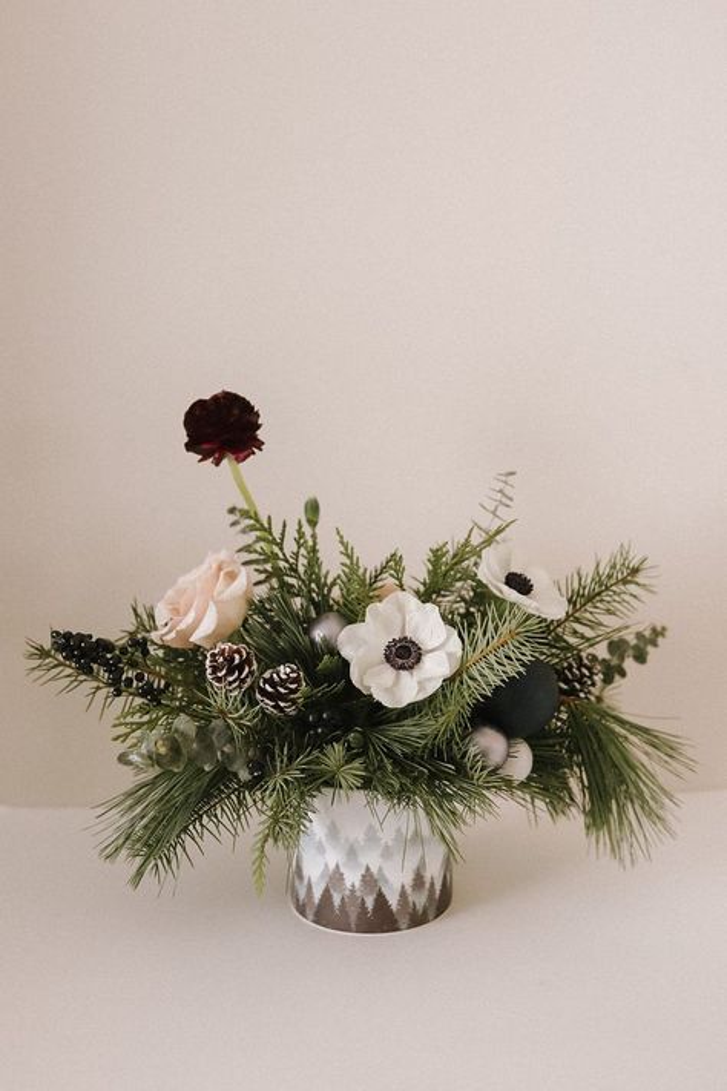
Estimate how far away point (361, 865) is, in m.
0.902
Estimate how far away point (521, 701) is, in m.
0.864
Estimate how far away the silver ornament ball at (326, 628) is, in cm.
87.1
